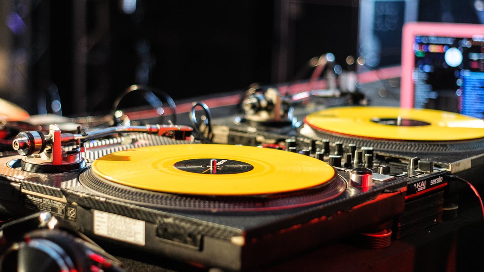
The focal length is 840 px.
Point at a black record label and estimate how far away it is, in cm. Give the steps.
Location: (213, 166)
Edges: (173, 165), (252, 167)
Size in the image = sqrt((252 - 173)^2 + (167 - 165)^2) = 79 px
Physical size ≈ 10.0 cm
Depth = focal length * physical size / size in the image = 840 * 10.0 / 79 = 106.3 cm
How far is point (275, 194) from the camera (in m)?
0.945
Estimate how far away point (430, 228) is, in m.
1.178
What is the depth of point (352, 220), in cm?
99.5
